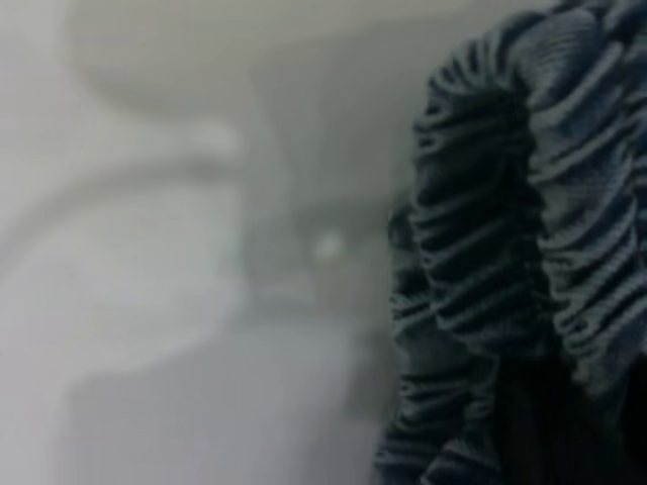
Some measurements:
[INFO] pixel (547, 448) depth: 0.089 m
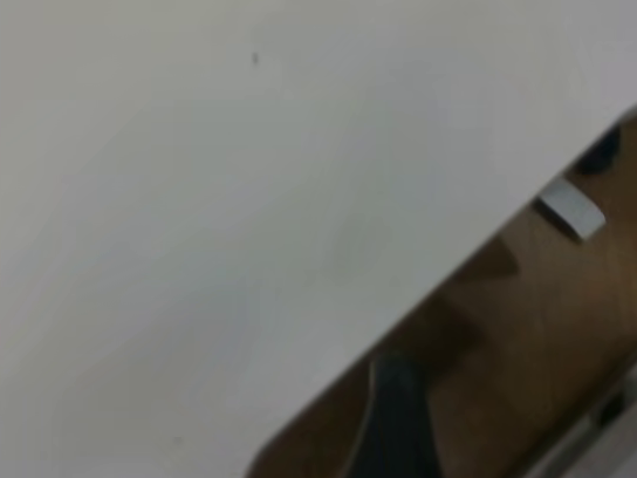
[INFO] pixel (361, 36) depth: 0.470 m
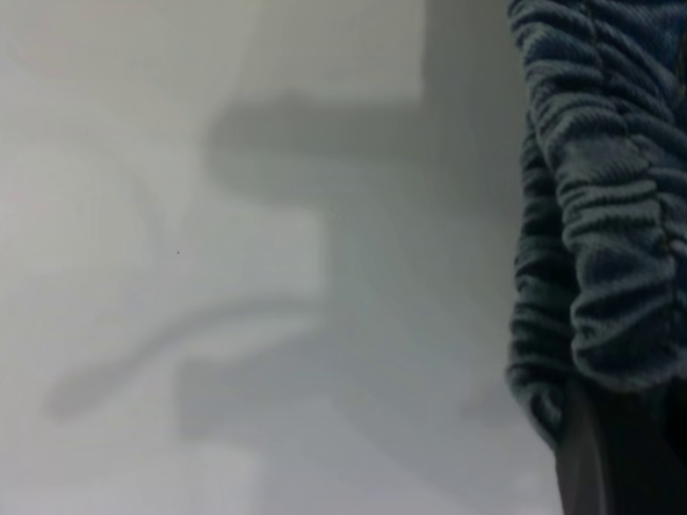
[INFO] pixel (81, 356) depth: 0.194 m
